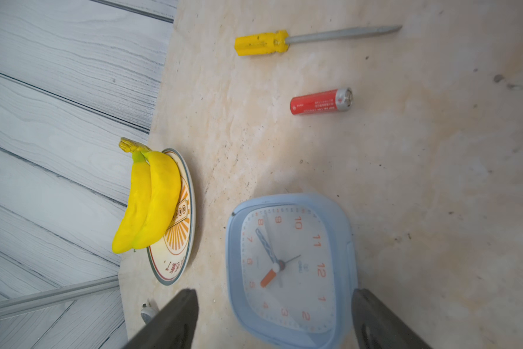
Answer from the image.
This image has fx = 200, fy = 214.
Question: Do I correct left or right to get aligned with the red battery?
Answer: right

Question: What is the distance that the fingertips are from the yellow-handled screwdriver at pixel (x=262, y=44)?
Answer: around 18.7 centimeters

Question: Say whether the arm needs to shift left or right to align with the round plate at pixel (x=170, y=251).
Answer: left

Question: What is the up/down distance the TCP must travel in the tool frame to align with the red battery?
Answer: 7.4 centimeters up

Question: Along the gripper's forward direction, how far do the fingertips have left to the red battery?
Answer: around 7.7 centimeters

